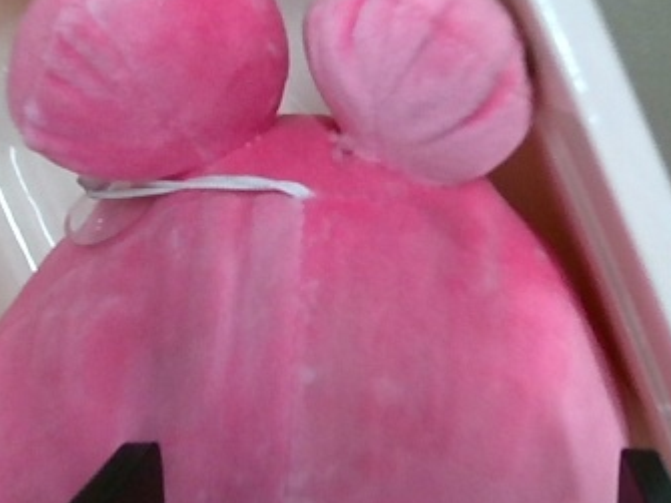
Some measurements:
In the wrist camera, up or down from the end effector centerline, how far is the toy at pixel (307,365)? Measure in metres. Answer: Up by 0.018m.
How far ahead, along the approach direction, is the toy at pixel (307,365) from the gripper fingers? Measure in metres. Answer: Approx. 0.012m.
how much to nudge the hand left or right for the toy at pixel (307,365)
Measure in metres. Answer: Left by 0.021m.
